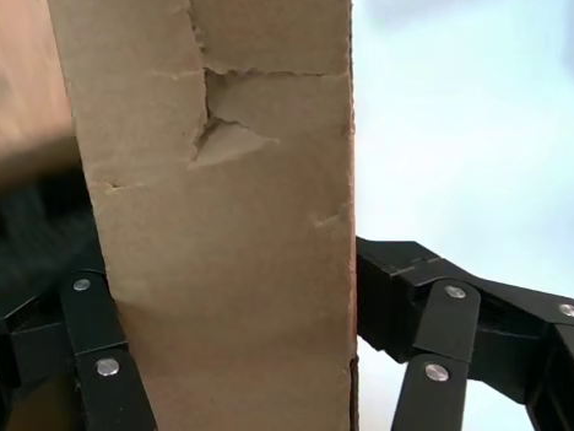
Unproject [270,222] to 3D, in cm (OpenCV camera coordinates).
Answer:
(-0.4, 0.1, 11.3)

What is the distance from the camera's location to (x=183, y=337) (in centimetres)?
12.2

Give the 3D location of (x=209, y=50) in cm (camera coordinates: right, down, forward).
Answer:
(-1.5, -3.1, 9.7)

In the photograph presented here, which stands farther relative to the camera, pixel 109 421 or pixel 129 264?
pixel 129 264

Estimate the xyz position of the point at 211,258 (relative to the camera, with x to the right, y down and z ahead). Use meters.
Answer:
(-0.016, 0.009, 0.114)

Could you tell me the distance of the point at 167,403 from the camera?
129mm

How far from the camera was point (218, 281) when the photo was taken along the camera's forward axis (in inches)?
4.60

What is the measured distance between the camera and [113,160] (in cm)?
10.3

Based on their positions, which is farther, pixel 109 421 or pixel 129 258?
pixel 129 258

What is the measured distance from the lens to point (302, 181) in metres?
0.110

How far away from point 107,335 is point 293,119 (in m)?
0.056

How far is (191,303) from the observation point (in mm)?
118

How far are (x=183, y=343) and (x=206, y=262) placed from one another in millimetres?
22

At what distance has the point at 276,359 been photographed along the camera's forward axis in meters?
0.127

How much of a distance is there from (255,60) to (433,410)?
0.219 feet

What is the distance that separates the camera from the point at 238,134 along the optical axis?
0.104m

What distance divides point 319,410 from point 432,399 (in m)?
0.050

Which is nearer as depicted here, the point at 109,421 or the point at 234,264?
the point at 109,421

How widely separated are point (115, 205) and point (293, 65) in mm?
45

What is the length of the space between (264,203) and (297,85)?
2.5 cm

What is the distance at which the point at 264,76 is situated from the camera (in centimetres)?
10.1
